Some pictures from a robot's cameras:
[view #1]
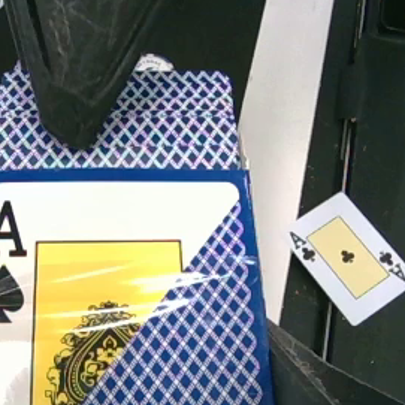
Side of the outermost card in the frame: right.
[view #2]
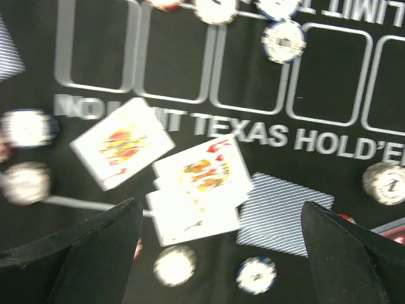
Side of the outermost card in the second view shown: left.
